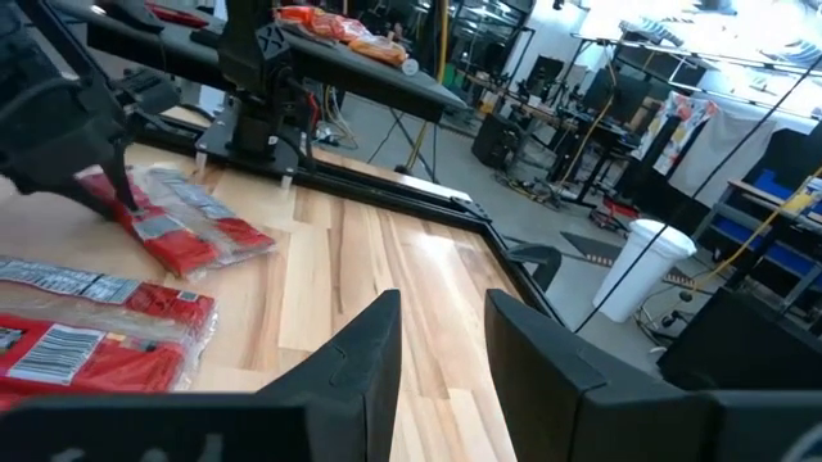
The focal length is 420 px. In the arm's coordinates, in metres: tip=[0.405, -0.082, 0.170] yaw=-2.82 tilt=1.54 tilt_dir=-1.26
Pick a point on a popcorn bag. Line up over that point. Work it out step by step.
Popcorn bag: pixel (189, 231)
Spot straight below the gripper: below the picture
Offset right in the picture ≈ -0.166 m
Offset up in the picture ≈ 0.262 m
Picture right, in the arm's axes = (cos(yaw), sin(yaw)) = (cos(-2.82), sin(-2.82)) = (-0.949, -0.316)
Picture up, in the arm's axes = (-sin(yaw), cos(yaw)) = (0.316, -0.949)
Move = offset right · picture right + offset up · picture up = -0.166 · (-0.949, -0.316) + 0.262 · (0.316, -0.949) = (0.240, -0.196) m
Goal = tip + move = (0.405, -0.082) + (0.240, -0.196) = (0.645, -0.278) m
Length of the move = √(0.240² + (-0.196)²) = 0.310 m
Already lined up (within 0.02 m)? 0.310 ≥ 0.02, so no
